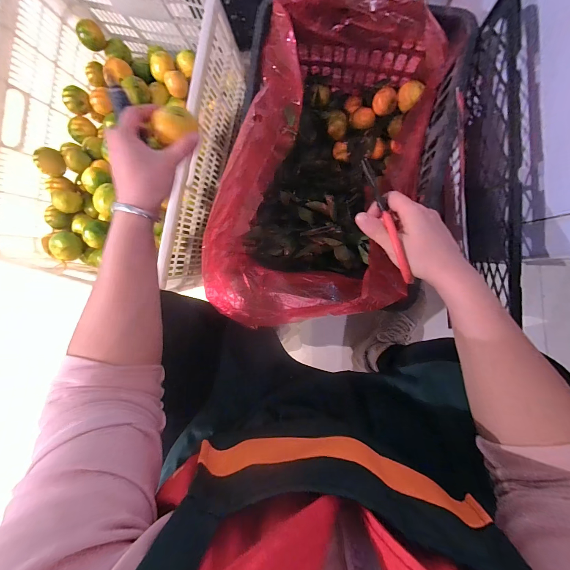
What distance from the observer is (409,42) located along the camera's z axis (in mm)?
513

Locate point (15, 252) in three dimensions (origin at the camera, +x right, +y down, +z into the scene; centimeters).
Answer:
(-60.6, -7.3, 63.0)

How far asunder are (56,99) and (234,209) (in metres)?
0.573

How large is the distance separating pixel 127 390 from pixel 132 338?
5.4 cm

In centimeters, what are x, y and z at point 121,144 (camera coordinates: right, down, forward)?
(-17.6, -15.1, 30.2)

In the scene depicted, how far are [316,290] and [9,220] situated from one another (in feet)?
2.234

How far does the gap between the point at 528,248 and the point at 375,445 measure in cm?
40.1

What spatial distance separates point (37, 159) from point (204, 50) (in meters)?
0.451

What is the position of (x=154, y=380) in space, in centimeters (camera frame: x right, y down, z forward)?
(-15.6, 11.5, 33.6)

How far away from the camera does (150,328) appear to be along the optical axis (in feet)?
1.084

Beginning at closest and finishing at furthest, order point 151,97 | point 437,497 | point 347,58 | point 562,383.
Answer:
point 437,497
point 562,383
point 347,58
point 151,97

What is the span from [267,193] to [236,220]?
0.258m

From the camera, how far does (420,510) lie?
21.6 cm

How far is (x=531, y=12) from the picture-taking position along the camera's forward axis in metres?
0.395

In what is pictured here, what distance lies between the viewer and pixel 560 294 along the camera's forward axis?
0.728 metres

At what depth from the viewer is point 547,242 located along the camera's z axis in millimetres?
420

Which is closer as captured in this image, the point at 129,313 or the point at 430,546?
the point at 430,546

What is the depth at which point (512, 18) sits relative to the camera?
14.80 inches

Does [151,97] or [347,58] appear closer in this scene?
[347,58]

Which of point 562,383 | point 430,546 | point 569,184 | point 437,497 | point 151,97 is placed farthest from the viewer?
point 151,97

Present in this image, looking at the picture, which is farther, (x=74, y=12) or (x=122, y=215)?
(x=74, y=12)

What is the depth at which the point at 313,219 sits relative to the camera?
2.106 feet

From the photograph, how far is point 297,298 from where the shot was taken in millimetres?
479
